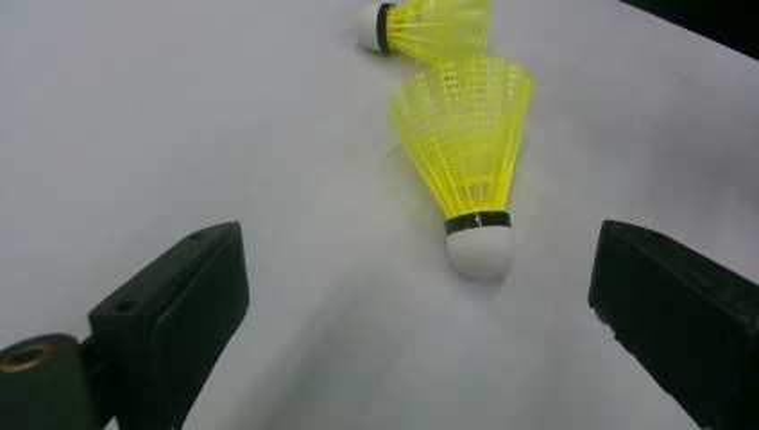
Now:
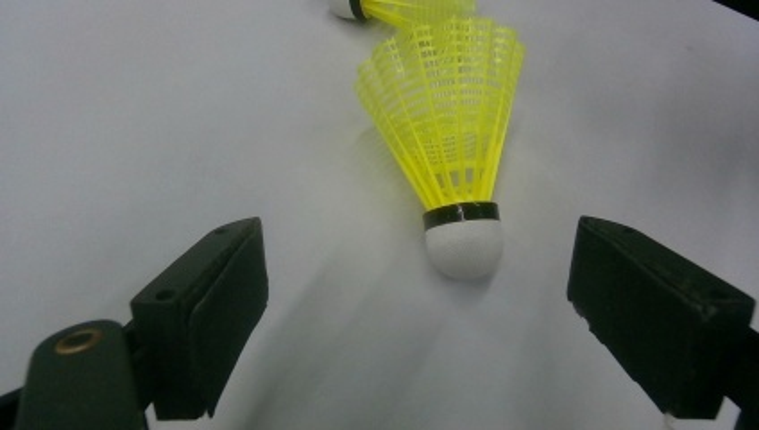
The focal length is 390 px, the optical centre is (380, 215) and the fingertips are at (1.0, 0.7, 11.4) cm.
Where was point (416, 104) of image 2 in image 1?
[441, 128]
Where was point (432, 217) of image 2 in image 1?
[453, 224]
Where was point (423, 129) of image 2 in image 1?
[446, 149]
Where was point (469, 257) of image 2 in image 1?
[485, 258]
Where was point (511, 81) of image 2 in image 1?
[521, 109]
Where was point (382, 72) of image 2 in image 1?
[411, 101]
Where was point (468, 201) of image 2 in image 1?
[484, 210]
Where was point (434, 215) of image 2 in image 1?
[454, 222]
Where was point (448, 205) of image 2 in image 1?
[467, 214]
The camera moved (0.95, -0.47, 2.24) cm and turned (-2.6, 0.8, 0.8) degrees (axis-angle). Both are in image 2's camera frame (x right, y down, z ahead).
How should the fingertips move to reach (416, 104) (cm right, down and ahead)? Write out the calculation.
Match in image 1: (441, 128)
Lens distortion: small
Without the rotation = (441, 128) rotated by (2.6, -0.8, -0.8) degrees = (435, 109)
Shift in x = 435 - 416 = 19 px
Pixels from centre = 435 - 380 = 55 px
Depth = (focal length × move right - pixels from centre × move ahead) / shift = (390 × 0.95 - 55 × 2.24) / 19 = (370.5 - 123.2) / 19 = 247.3 / 19 = 13.0 cm
Right of the camera = (x - centre x) × depth / focal length = (416 - 380) × 13.0 / 390 = 1.2 cm
Down from the camera = (y - centre y) × depth / focal length = (104 - 215) × 13.0 / 390 = -3.7 cm
From the fingertips = (right, down, depth) - fingertips = (1.2, -3.7, 13.0) - (1.0, 0.7, 11.4) = (0.2, -4.4, 1.6) cm
Would closing now pinch that exact spot? no
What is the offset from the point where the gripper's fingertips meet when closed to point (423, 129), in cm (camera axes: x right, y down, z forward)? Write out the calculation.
Match in image 1: (446, 149)
Lens distortion: small
Without the rotation = (446, 149) rotated by (2.6, -0.8, -0.8) degrees = (440, 130)
Shift in x = 440 - 423 = 17 px
Pixels from centre = 440 - 380 = 60 px
Depth = (focal length × move right - pixels from centre × move ahead) / shift = (390 × 0.95 - 60 × 2.24) / 17 = (370.5 - 134.4) / 17 = 236.1 / 17 = 13.9 cm
Right of the camera = (x - centre x) × depth / focal length = (423 - 380) × 13.9 / 390 = 1.5 cm
Down from the camera = (y - centre y) × depth / focal length = (129 - 215) × 13.9 / 390 = -3.1 cm
From the fingertips = (right, down, depth) - fingertips = (1.5, -3.1, 13.9) - (1.0, 0.7, 11.4) = (0.5, -3.8, 2.5) cm
Would closing now pinch that exact spot? no
